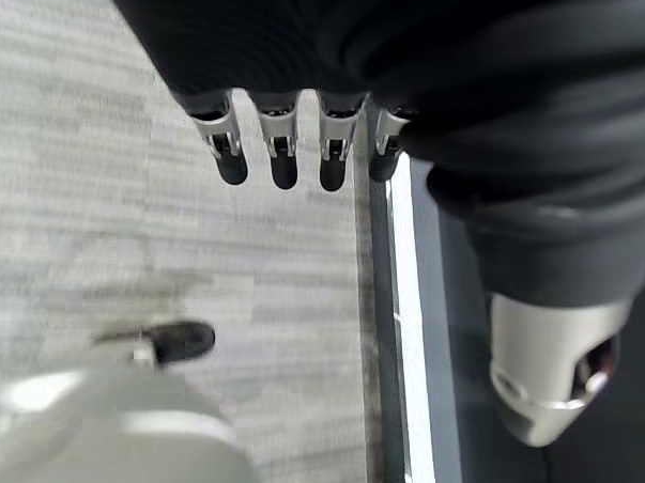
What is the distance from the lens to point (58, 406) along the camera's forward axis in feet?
0.615

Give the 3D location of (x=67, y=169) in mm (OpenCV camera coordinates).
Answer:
(-401, -113, 542)

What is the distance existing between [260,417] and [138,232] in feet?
1.236

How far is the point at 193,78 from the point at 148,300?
1.781 ft

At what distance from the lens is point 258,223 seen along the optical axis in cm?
64.1

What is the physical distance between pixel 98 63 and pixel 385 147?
0.662m

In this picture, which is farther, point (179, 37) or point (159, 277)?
point (159, 277)

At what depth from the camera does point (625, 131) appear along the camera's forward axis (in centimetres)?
4.2

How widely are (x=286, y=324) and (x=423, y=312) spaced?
251 mm

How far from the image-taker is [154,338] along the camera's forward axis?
0.519m

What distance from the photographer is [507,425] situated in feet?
0.222

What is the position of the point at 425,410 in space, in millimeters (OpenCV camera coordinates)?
(170, 281, 536)

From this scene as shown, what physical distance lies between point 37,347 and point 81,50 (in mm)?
482

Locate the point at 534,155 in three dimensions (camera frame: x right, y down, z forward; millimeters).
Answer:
(28, -11, 45)

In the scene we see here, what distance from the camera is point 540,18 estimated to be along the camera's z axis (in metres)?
0.040

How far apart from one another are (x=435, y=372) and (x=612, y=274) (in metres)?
0.582

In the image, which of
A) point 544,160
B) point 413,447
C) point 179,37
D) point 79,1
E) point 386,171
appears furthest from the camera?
point 79,1

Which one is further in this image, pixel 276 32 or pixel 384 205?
pixel 384 205

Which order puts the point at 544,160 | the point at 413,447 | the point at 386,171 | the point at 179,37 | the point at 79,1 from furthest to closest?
the point at 79,1, the point at 413,447, the point at 386,171, the point at 179,37, the point at 544,160

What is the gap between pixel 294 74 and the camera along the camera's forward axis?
0.251 feet

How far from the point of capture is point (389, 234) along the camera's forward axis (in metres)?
0.615

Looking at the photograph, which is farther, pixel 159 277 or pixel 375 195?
pixel 375 195

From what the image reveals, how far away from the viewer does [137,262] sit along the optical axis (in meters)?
0.547
